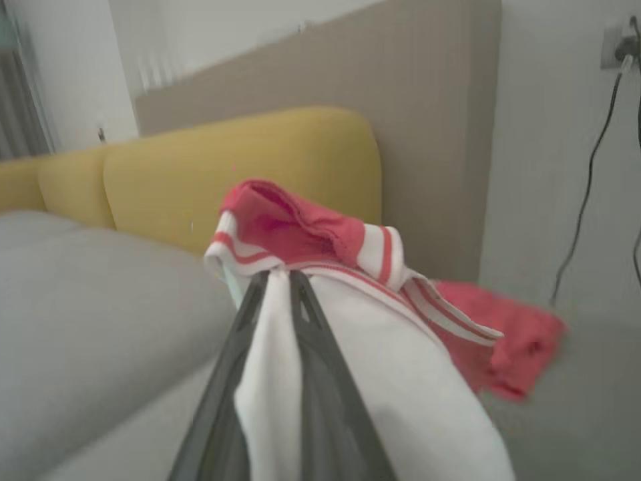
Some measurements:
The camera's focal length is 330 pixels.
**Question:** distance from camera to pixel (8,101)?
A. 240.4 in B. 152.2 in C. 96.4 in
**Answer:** C.

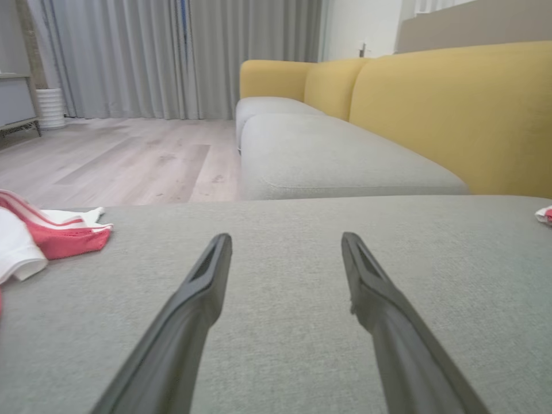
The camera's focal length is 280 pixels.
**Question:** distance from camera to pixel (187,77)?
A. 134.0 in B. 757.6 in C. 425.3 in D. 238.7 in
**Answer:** A.

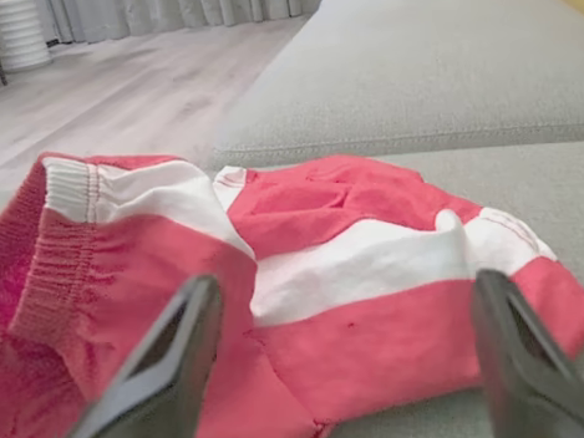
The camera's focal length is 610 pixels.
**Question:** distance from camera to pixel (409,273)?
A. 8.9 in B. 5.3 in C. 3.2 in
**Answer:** A.

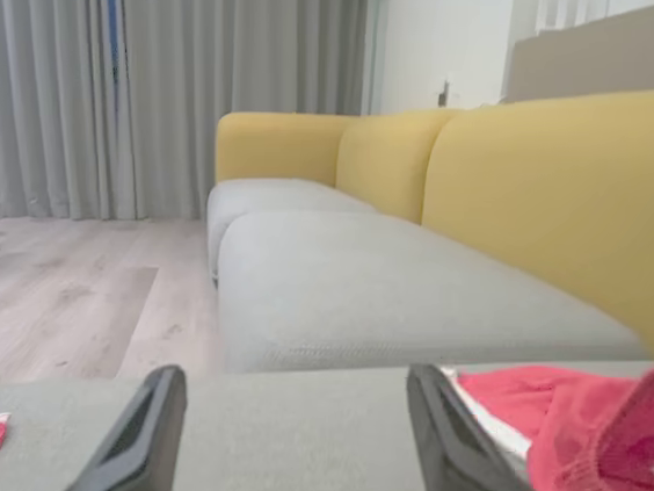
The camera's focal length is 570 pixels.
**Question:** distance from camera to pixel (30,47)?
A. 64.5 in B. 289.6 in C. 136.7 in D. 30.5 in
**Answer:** C.

